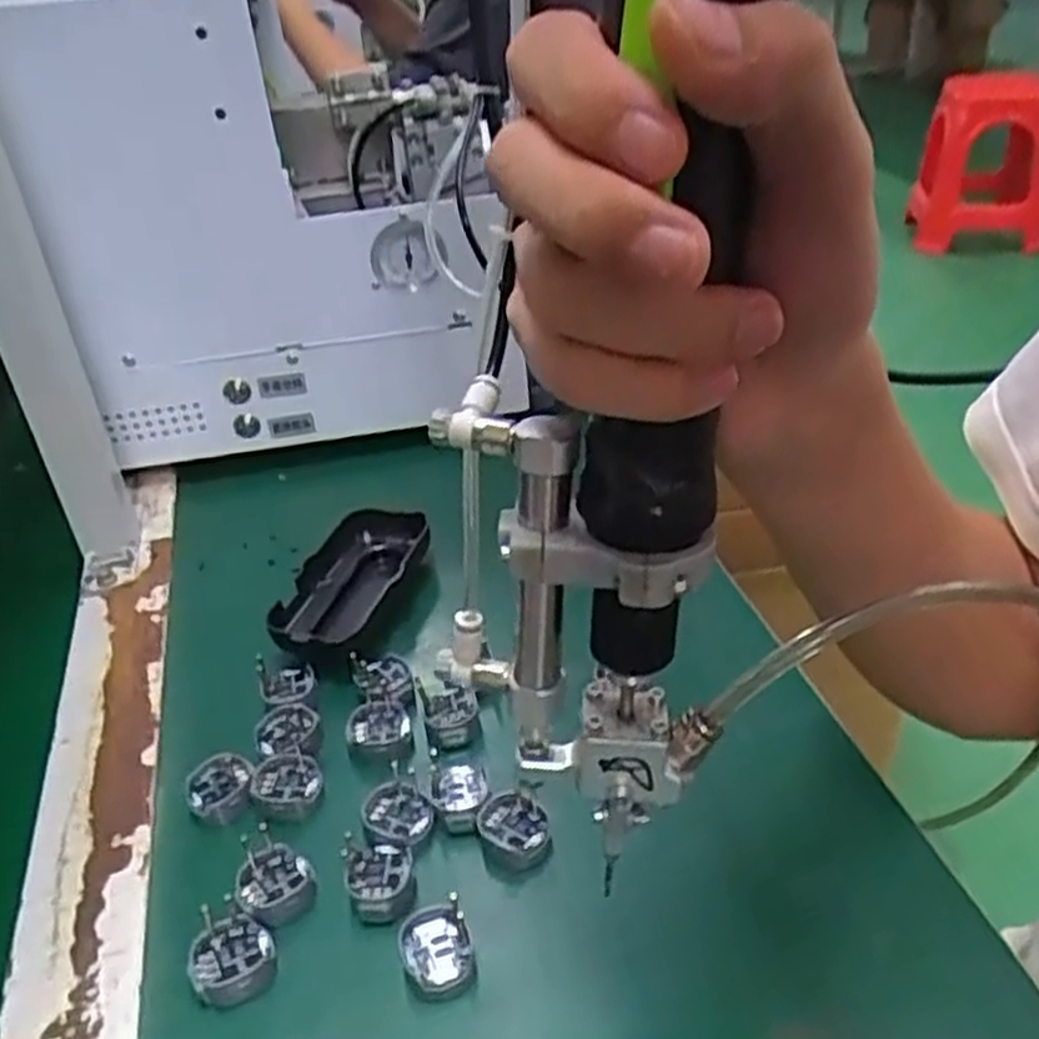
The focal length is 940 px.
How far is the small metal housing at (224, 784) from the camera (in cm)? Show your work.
Endpoints: (219, 752), (219, 825)
Physical span ~ 3.1 cm
Span in pixels = 825 - 752 = 73 px
Depth = focal length * physical span / span in pixels = 940 * 3.1 / 73 = 39.9 cm
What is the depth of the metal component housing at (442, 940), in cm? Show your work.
Endpoints: (422, 908), (452, 997)
Physical span ~ 3.3 cm
Span in pixels = sqrt((452 - 422)**2 + (997 - 908)**2) = 94 px
Depth = focal length * physical span / span in pixels = 940 * 3.3 / 94 = 33.0 cm
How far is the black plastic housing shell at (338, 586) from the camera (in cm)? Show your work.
Endpoints: (401, 511), (296, 646)
Physical span ~ 9.1 cm
Span in pixels = sqrt((401 - 296)**2 + (646 - 511)**2) = 171 px
Depth = focal length * physical span / span in pixels = 940 * 9.1 / 171 = 50.0 cm
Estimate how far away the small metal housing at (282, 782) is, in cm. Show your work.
Endpoints: (249, 786), (324, 786)
Physical span ~ 3.1 cm
Span in pixels = 324 - 249 = 75 px
Depth = focal length * physical span / span in pixels = 940 * 3.1 / 75 = 38.9 cm
